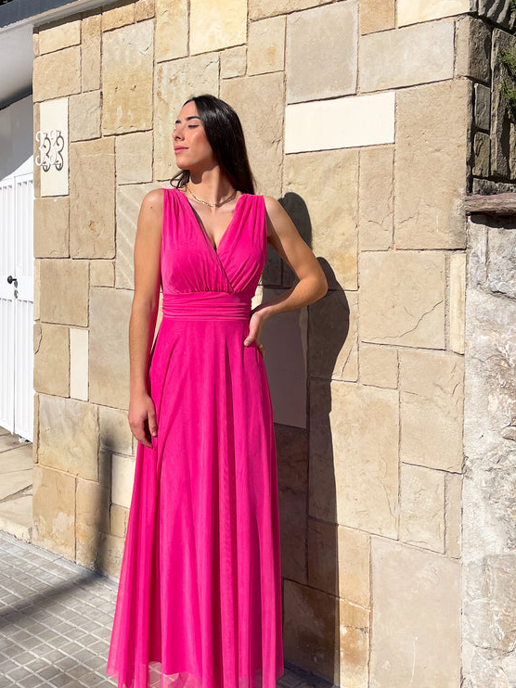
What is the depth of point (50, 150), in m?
3.768
